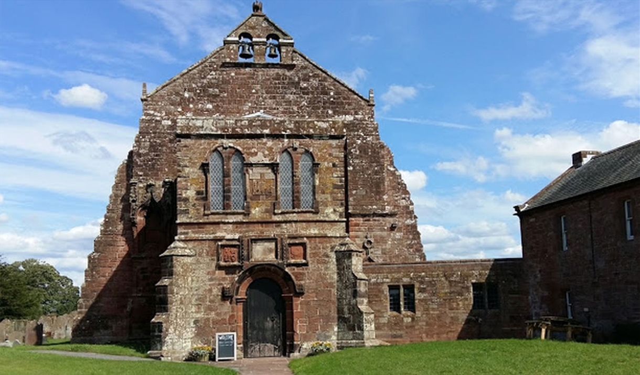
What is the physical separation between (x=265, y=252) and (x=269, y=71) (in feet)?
39.8

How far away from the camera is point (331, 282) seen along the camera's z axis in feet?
89.6

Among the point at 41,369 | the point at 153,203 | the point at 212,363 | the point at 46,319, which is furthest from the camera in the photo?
the point at 46,319

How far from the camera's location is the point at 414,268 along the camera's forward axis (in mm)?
30547

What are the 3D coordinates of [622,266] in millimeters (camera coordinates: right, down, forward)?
(10718, 2784, 25172)

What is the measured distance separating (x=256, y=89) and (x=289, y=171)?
8866 millimetres

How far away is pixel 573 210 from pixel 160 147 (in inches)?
758

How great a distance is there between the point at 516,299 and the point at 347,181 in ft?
31.8

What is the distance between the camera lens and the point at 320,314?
27.0m

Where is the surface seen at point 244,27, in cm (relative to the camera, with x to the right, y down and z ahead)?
(-385, -819, 3641)

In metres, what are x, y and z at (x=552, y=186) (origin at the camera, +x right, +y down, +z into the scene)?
(10.58, -0.05, 32.44)

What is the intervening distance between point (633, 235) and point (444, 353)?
8.39 m

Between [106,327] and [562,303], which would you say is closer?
[562,303]

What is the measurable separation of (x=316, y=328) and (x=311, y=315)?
49 cm

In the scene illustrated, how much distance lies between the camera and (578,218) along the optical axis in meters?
27.9

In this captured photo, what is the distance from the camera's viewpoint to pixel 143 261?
3453cm

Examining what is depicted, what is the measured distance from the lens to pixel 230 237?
27.2 m

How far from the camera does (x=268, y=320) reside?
88.8 ft

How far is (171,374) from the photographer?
763 inches

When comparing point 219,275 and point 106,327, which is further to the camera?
point 106,327

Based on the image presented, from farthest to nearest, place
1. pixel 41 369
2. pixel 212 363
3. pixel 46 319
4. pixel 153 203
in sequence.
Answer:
pixel 46 319 → pixel 153 203 → pixel 212 363 → pixel 41 369

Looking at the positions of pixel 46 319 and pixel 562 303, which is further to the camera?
pixel 46 319

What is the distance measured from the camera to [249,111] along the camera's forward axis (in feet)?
116
